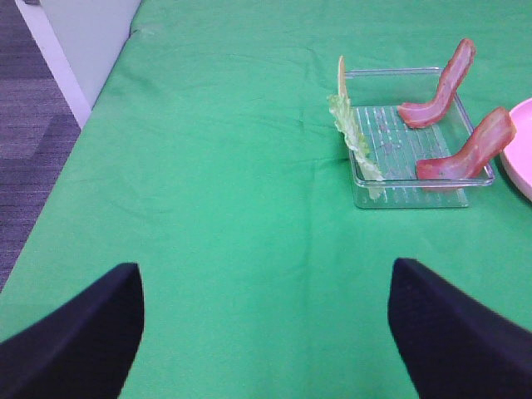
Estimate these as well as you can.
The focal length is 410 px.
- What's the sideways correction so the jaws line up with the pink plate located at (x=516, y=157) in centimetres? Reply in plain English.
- 28.3 cm to the right or so.
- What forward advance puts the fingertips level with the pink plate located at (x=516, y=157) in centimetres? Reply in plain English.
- Around 33.1 cm to go.
